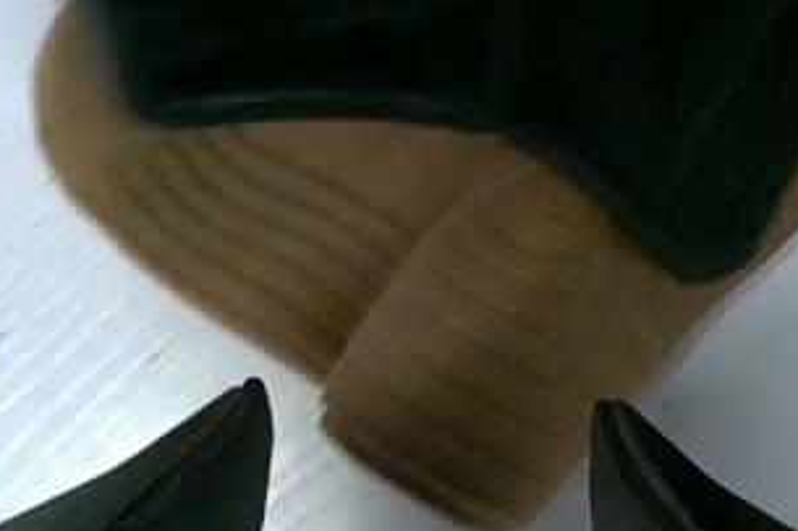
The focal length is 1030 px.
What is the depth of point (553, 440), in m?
0.163
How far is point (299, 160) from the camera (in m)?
0.191
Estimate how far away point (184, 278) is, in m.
0.184
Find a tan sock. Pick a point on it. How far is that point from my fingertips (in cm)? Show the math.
Where the fingertips would meet: at (428, 419), depth ≈ 14.9 cm
Tan sock: at (521, 315), depth ≈ 15.9 cm
Forward = object depth - fingertip depth = 15.9 - 14.9 = 1.0 cm
Right of the fingertips ≈ 1.4 cm
Down from the fingertips ≈ -1.5 cm
Total distance = √(forward² + right² + down²) = √(1.0² + 1.4² + (-1.5)²) = 2.3 cm
